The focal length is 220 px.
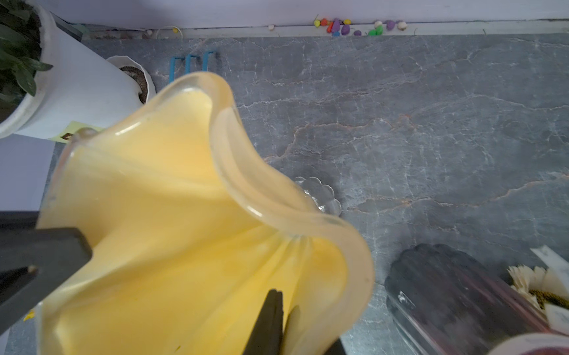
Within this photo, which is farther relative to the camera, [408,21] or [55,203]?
[408,21]

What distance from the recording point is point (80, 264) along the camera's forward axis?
0.108 metres

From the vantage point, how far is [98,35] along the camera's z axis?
1.474 feet

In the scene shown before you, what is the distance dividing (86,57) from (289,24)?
0.291 m

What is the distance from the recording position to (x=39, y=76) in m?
0.254

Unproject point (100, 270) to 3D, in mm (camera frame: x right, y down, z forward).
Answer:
(-96, 46, 118)

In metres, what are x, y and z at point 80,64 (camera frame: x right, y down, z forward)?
(-0.273, -0.141, 0.305)

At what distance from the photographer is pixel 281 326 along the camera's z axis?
76 mm

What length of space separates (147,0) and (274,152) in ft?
0.958

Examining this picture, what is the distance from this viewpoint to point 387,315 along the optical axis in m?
0.254

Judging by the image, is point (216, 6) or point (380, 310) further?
point (216, 6)

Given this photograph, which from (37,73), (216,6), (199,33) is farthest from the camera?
(199,33)

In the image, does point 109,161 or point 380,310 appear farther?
point 380,310

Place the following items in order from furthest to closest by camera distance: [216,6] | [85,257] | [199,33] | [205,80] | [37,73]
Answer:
[199,33] → [216,6] → [37,73] → [85,257] → [205,80]

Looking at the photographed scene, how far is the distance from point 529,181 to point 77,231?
0.388 m

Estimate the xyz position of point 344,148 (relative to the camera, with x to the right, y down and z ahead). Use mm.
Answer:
(81, -37, 292)

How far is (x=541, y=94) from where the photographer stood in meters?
0.240

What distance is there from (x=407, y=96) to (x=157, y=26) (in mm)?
421

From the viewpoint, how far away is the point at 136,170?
11.9 cm

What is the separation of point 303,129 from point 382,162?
11.3 centimetres

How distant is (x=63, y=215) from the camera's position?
10.5 centimetres

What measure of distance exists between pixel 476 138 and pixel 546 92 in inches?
3.37

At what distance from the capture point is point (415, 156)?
267 millimetres
